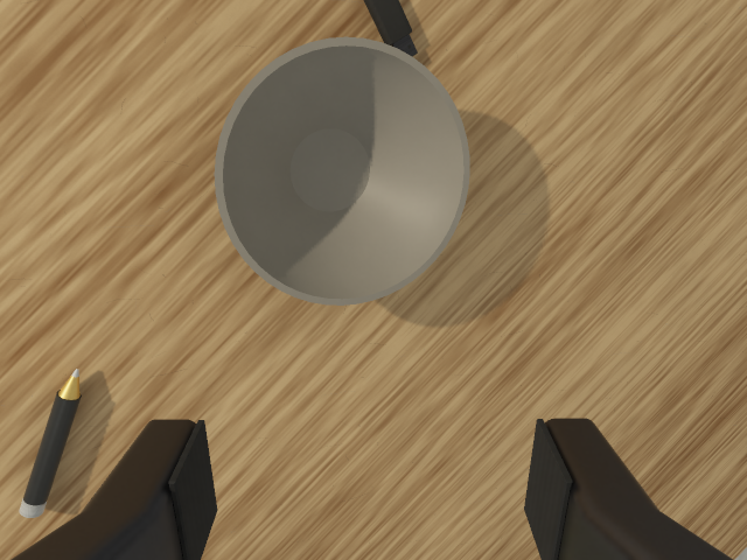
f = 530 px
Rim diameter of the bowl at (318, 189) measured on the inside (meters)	0.13
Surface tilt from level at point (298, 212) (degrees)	40
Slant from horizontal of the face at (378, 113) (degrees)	42
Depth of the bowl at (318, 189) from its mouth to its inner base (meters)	0.04
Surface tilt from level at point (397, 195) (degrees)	42
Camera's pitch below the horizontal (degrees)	63
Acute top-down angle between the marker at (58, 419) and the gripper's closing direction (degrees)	66
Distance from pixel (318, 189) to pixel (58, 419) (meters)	0.20
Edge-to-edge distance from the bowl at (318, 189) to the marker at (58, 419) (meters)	0.12
